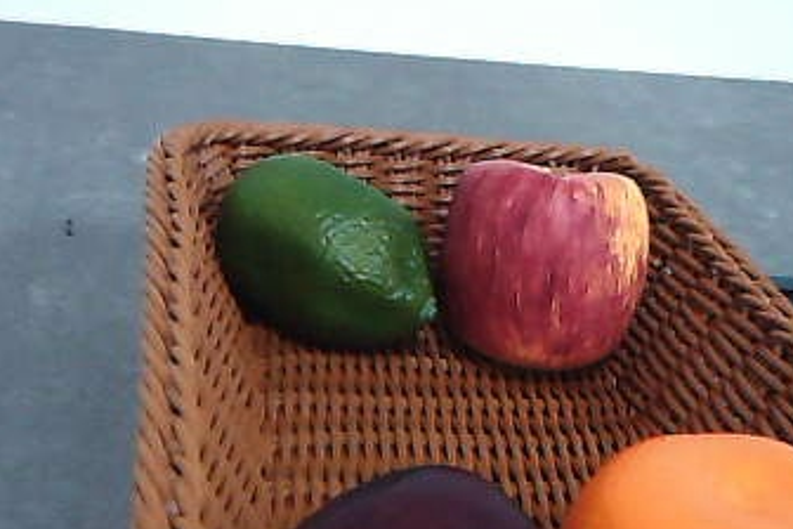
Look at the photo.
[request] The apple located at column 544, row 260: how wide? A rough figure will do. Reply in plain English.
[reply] I'd put it at 7 centimeters.
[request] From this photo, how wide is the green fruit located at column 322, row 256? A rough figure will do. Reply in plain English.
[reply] Probably around 8 centimeters.
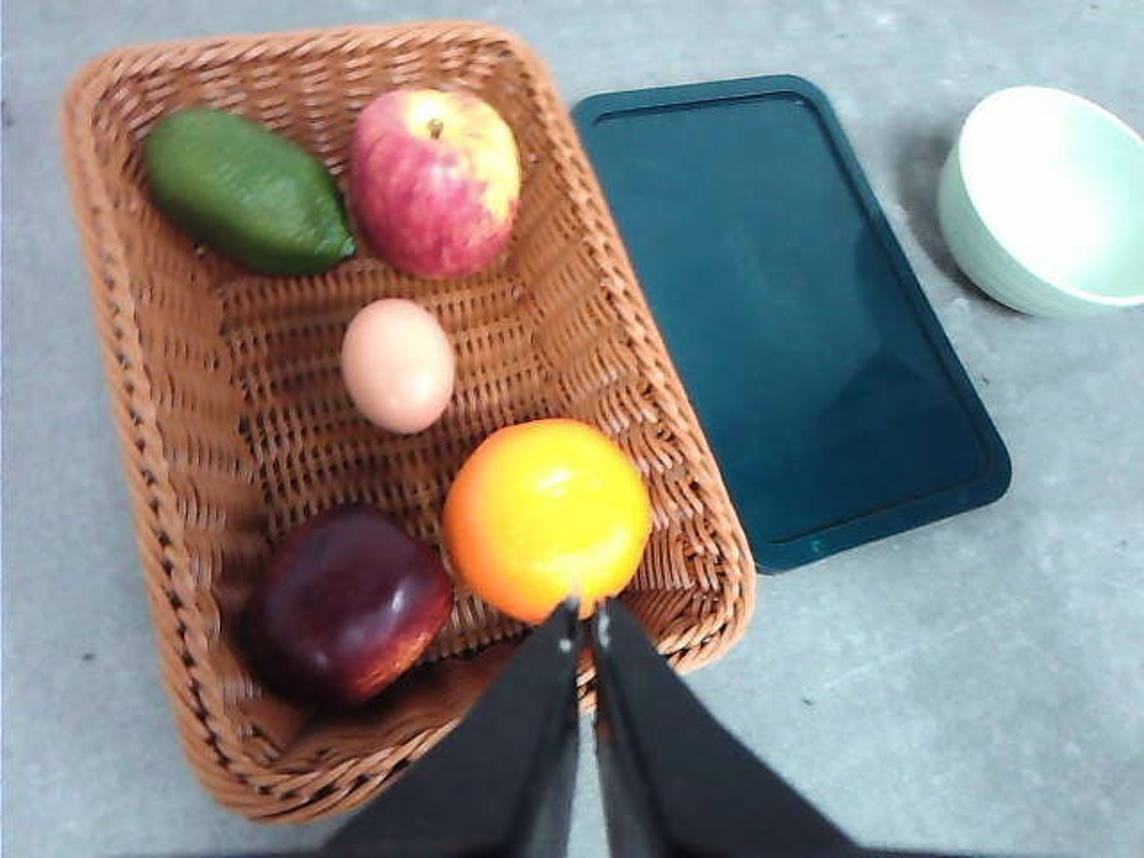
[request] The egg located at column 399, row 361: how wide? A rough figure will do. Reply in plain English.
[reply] I'd put it at 4 centimeters.
